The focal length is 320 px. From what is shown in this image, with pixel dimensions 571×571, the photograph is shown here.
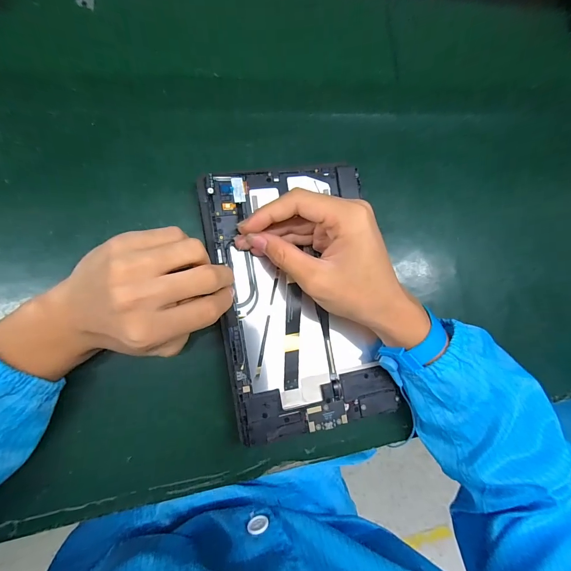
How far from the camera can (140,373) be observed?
28.0cm

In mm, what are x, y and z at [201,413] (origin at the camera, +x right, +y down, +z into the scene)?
(-78, 119, 295)

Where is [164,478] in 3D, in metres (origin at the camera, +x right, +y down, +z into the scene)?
(-0.106, 0.169, 0.277)

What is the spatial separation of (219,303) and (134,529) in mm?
317

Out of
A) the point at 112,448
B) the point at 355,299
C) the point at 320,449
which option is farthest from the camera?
the point at 320,449

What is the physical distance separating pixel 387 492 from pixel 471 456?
965 millimetres

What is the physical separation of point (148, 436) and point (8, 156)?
27.2 centimetres

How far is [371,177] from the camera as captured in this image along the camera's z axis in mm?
348

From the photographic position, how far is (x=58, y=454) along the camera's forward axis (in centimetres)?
26.2

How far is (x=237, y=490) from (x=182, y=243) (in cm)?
31.7

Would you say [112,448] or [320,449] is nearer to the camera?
[112,448]

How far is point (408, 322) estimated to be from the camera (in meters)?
0.258

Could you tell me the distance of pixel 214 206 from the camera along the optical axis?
0.929 ft

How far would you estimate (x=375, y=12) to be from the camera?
375 millimetres

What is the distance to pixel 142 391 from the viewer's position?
0.280 metres

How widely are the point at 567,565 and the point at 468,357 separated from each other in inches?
6.94

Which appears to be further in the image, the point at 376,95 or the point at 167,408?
the point at 376,95

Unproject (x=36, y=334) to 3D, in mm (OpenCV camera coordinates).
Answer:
(-177, 35, 225)

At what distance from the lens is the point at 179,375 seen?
293 millimetres

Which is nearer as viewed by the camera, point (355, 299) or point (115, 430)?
point (355, 299)

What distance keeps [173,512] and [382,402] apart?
0.908ft

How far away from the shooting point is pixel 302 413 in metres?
0.283

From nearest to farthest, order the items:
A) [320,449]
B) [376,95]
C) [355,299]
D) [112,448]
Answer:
[355,299], [112,448], [320,449], [376,95]
